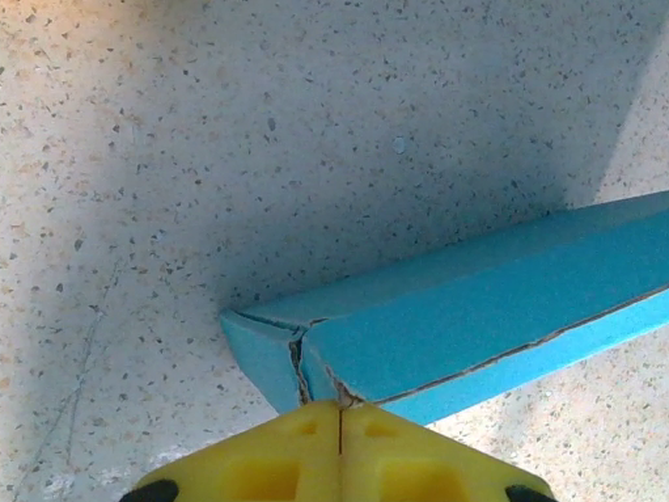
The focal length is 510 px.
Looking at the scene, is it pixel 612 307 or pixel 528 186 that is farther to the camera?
pixel 528 186

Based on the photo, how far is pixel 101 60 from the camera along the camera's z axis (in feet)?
0.66

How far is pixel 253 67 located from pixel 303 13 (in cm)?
3.4

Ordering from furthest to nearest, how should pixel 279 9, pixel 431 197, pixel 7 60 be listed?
pixel 431 197 > pixel 279 9 > pixel 7 60

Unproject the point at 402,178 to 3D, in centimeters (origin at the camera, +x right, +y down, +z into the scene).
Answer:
(3.4, -3.6, 25.2)

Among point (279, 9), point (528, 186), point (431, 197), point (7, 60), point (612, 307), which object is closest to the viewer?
point (612, 307)

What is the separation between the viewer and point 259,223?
0.755 feet

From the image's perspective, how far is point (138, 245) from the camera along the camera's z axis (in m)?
0.21

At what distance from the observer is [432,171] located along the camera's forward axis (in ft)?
0.84

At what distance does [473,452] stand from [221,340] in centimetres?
17.5

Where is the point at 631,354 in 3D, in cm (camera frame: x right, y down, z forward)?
(19.0, 6.6, 32.4)

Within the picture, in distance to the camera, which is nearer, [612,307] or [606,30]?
[612,307]

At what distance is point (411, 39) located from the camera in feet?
0.80

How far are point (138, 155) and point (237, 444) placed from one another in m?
0.17

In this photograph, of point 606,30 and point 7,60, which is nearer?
point 7,60

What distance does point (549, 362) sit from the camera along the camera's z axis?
0.12 metres

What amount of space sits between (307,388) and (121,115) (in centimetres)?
14.4

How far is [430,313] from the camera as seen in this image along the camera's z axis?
120 millimetres

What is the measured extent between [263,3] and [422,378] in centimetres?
18.3

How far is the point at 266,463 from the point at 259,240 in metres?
0.17

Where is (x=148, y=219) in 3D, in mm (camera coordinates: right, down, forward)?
(-78, -13, 213)

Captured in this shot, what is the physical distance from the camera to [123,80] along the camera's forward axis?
0.667ft

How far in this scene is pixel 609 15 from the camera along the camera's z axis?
28.4cm
